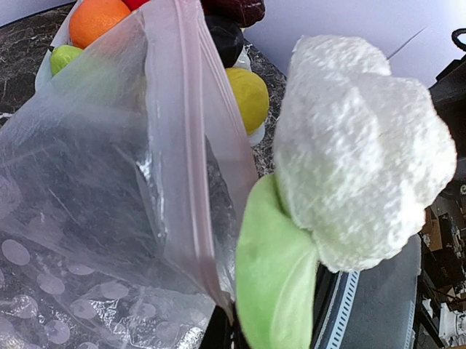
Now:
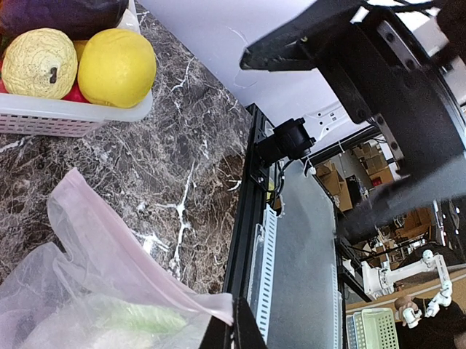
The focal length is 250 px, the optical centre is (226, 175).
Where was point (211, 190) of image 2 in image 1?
hidden
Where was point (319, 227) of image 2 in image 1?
[404, 262]
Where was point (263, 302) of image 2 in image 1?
[339, 324]
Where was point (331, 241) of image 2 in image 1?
[414, 278]
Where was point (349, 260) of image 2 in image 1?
[429, 300]
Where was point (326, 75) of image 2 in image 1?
moved
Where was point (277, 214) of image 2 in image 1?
hidden
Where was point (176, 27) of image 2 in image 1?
[278, 59]
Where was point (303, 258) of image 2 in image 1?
[384, 290]
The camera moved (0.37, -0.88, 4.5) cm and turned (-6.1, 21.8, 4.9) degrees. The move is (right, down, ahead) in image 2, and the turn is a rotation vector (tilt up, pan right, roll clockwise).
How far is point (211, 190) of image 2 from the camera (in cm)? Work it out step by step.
In image 1: hidden, so can't triangulate
Estimated depth ≈ 43.0 cm
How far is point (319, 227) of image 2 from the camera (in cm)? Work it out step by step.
In image 1: (404, 262)
Lens distortion: too large to triangulate
Estimated depth ≈ 75.2 cm
